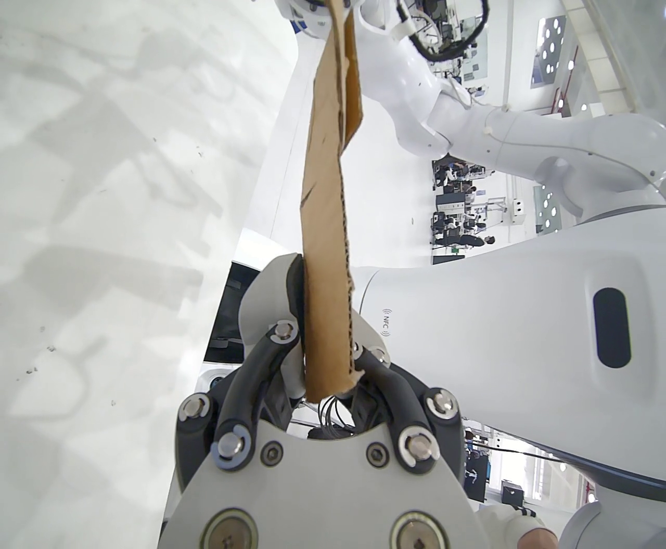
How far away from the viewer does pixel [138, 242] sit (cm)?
Approx. 25.1 centimeters.
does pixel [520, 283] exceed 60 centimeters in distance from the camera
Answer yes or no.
No.
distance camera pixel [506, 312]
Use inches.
Approx. 10.4 inches.
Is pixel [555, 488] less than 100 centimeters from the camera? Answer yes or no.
No.
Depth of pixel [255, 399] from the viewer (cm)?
Approx. 7.3 centimeters.
